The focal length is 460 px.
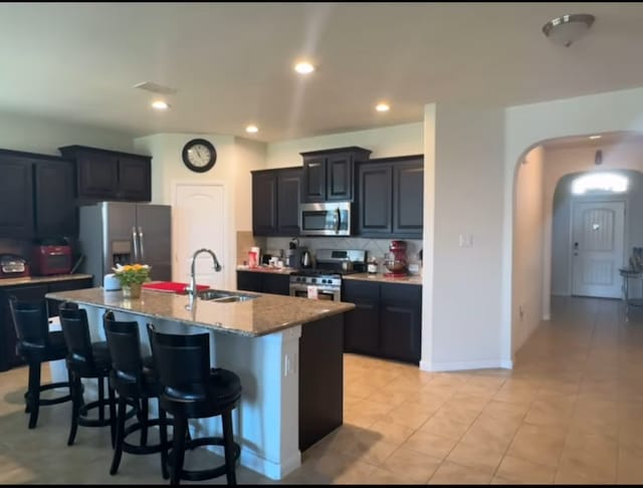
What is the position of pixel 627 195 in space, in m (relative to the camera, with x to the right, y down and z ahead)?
(5.83, -0.93, 8.72)

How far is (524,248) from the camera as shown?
17.9 ft

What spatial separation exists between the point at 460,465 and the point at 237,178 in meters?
4.51

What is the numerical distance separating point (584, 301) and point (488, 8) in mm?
7879

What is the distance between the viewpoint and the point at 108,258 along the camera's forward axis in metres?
5.07

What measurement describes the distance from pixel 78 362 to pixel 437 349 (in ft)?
10.3

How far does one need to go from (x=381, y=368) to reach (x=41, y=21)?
3.91 metres

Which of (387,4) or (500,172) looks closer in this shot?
(387,4)

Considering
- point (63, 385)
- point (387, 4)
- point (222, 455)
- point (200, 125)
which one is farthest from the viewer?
point (200, 125)

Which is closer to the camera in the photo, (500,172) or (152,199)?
(500,172)

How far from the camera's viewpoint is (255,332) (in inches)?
94.2

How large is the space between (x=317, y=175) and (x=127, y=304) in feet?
10.1

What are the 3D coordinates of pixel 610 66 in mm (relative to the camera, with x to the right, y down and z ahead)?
(2118, -1300, 3354)

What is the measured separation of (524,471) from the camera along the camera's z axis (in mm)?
2652

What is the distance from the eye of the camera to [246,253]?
6281mm

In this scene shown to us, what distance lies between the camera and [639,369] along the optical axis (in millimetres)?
4621

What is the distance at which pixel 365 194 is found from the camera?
5324 mm

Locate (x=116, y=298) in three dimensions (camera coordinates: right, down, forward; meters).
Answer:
(-1.54, 0.41, 3.44)

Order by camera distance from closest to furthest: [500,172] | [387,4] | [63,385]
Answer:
[387,4] → [63,385] → [500,172]

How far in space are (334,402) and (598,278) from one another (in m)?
8.16

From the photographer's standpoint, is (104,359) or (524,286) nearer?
(104,359)

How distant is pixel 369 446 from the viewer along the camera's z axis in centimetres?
297

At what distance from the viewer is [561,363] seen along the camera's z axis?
4.75m
